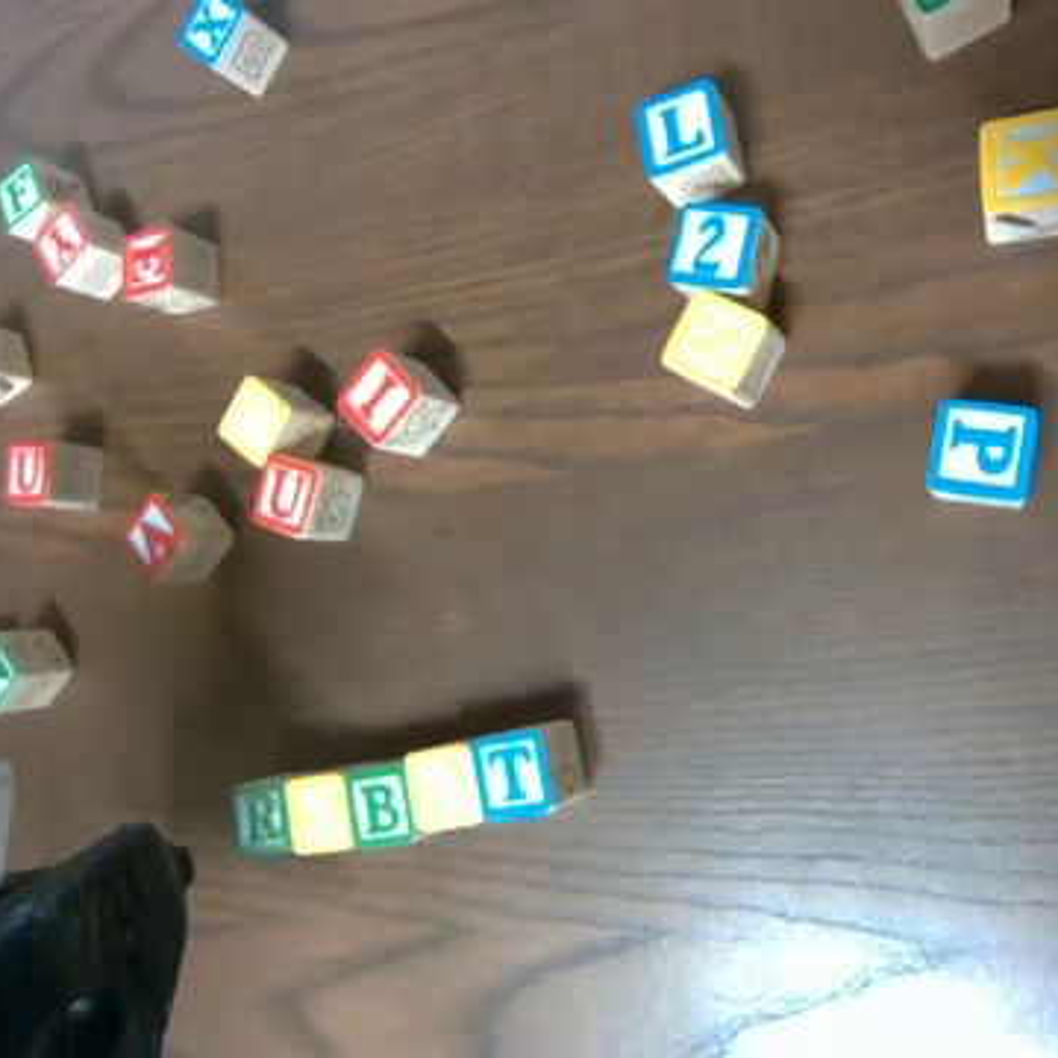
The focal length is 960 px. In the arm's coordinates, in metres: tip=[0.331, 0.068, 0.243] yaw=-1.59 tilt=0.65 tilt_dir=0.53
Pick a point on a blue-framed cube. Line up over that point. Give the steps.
Blue-framed cube: at (980, 471)
Going straight down, the gripper lands at: (910, 708)
Gap right in the picture ≈ 0.027 m
Gap up in the picture ≈ 0.076 m
Picture right, in the arm's axes = (cos(yaw), sin(yaw)) = (cos(-1.59), sin(-1.59)) = (-0.019, -1.000)
Picture up, in the arm's axes = (-sin(yaw), cos(yaw)) = (1.000, -0.019)
Move = gap right × picture right + gap up × picture up = 0.027 × (-0.019, -1.000) + 0.076 × (1.000, -0.019) = (0.075, -0.028) m
Target = tip + move = (0.331, 0.068) + (0.075, -0.028) = (0.406, 0.040) m
Distance to move = √(0.075² + (-0.028)²) = 0.080 m
Lined up before the move (within 0.02 m)? 0.080 ≥ 0.02, so no
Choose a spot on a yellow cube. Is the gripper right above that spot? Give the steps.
Yellow cube: at (724, 348)
Going straight down, the gripper lands at: (910, 708)
Gap right in the picture ≈ -0.055 m
Gap up in the picture ≈ 0.124 m
Picture right, in the arm's axes = (cos(yaw), sin(yaw)) = (cos(-1.59), sin(-1.59)) = (-0.019, -1.000)
Picture up, in the arm's axes = (-sin(yaw), cos(yaw)) = (1.000, -0.019)
Move = gap right × picture right + gap up × picture up = -0.055 × (-0.019, -1.000) + 0.124 × (1.000, -0.019) = (0.125, 0.053) m
Target = tip + move = (0.331, 0.068) + (0.125, 0.053) = (0.456, 0.121) m
Distance to move = √(0.125² + 0.053²) = 0.136 m
Lined up (within 0.02 m)? 0.136 ≥ 0.02, so no
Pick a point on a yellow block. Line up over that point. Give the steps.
Yellow block: at (445, 783)
Going straight down, the gripper lands at: (910, 708)
Gap right in the picture ≈ -0.167 m
Gap up in the picture ≈ -0.032 m
Picture right, in the arm's axes = (cos(yaw), sin(yaw)) = (cos(-1.59), sin(-1.59)) = (-0.019, -1.000)
Picture up, in the arm's axes = (-sin(yaw), cos(yaw)) = (1.000, -0.019)
Move = gap right × picture right + gap up × picture up = -0.167 × (-0.019, -1.000) + (-0.032) × (1.000, -0.019) = (-0.029, 0.168) m
Target = tip + move = (0.331, 0.068) + (-0.029, 0.168) = (0.302, 0.236) m
Distance to move = √((-0.029)² + 0.168²) = 0.170 m
Lined up before the move (within 0.02 m)? 0.170 ≥ 0.02, so no
